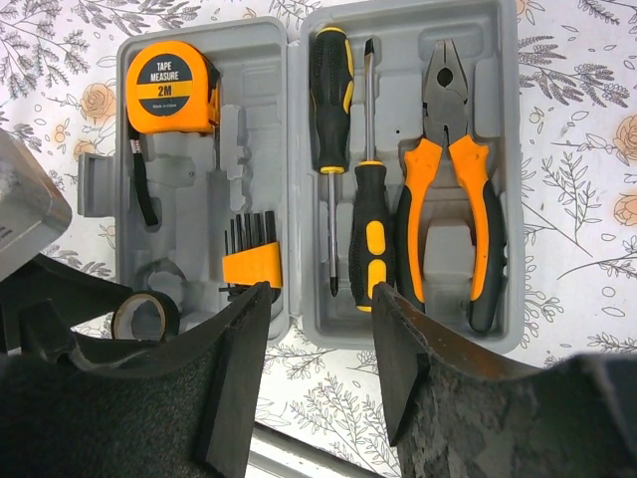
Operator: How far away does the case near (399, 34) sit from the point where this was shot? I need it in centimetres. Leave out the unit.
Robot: 24.0
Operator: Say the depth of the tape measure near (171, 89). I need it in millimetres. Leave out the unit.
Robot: 248
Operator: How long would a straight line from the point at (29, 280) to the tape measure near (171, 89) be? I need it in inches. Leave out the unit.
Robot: 5.5
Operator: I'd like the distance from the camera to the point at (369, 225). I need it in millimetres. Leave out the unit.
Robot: 216
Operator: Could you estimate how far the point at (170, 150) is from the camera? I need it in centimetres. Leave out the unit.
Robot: 25.6
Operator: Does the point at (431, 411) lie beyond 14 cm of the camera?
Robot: No.
